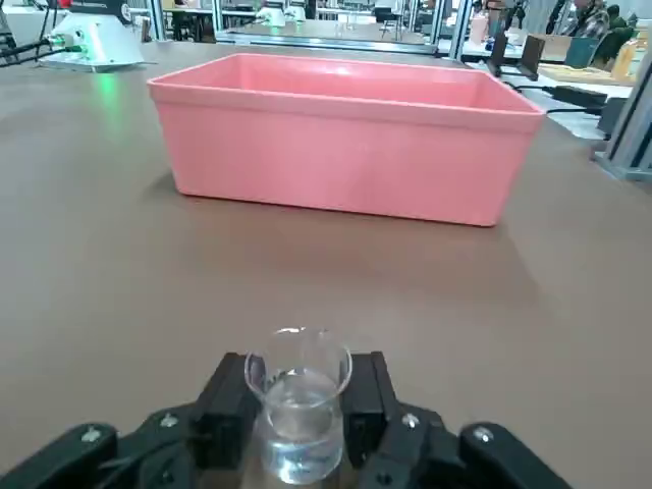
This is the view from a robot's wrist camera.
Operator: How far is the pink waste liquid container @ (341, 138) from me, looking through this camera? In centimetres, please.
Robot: 31.9
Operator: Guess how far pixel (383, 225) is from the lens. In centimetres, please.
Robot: 34.4
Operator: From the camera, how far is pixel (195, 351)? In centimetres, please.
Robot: 21.2
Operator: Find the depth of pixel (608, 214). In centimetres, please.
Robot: 39.0
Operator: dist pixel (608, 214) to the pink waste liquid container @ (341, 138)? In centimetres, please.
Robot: 28.3
